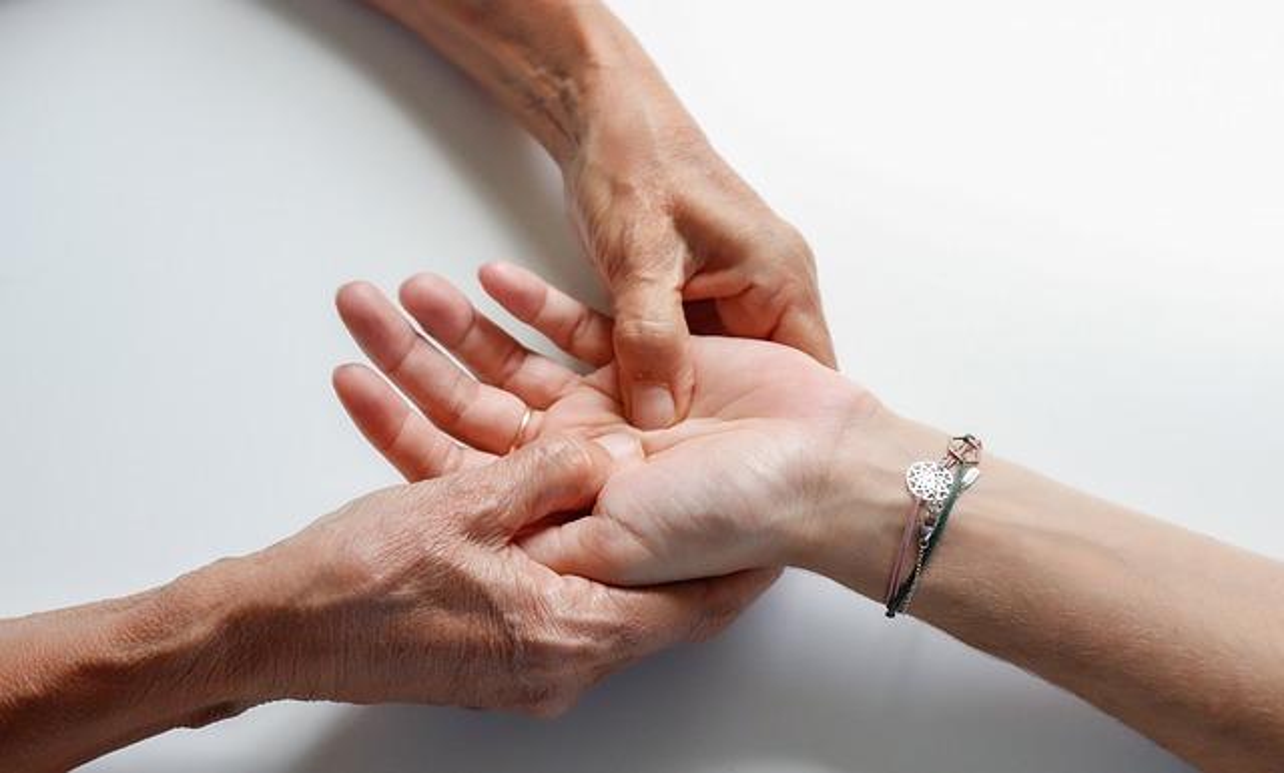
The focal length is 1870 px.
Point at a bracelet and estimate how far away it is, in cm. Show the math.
Pixel: (929, 514)
Opposite edges: (887, 615), (964, 436)
Apparent size = sqrt((964 - 887)^2 + (615 - 436)^2) = 195 px
Actual size: about 6.0 cm
Distance = focal length * actual size / apparent size = 1870 * 6.0 / 195 = 57.5 cm
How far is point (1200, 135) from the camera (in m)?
0.678
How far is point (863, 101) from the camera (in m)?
0.682
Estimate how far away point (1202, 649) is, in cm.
54.9
